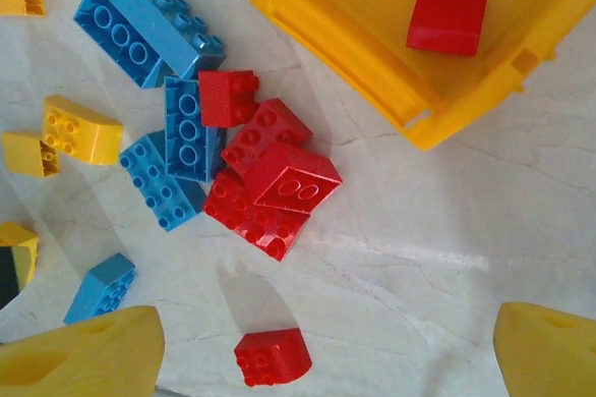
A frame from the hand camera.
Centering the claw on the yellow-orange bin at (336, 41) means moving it 0.5 cm to the right and 4.6 cm up.
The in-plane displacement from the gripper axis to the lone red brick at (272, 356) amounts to 3.6 cm to the left and 16.7 cm down.
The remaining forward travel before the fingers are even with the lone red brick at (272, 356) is 12.7 cm.
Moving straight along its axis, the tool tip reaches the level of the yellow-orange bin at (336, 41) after 13.0 cm.
